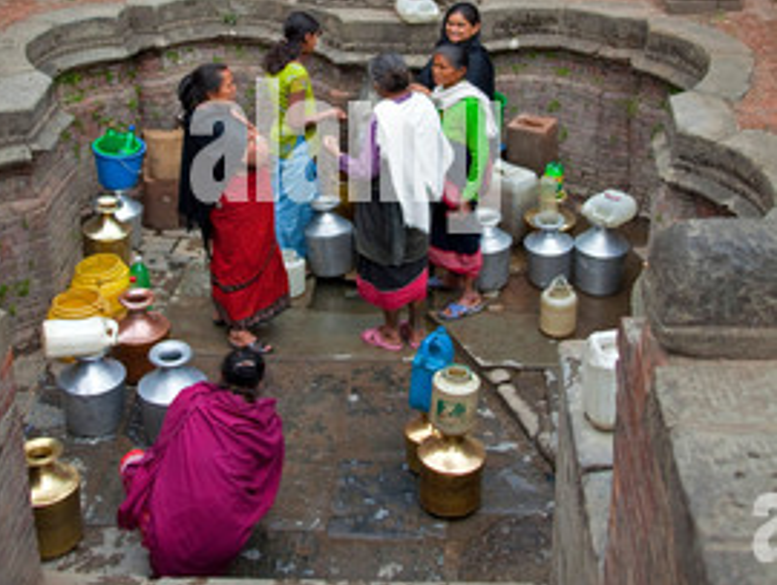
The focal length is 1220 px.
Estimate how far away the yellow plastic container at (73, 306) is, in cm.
641.0
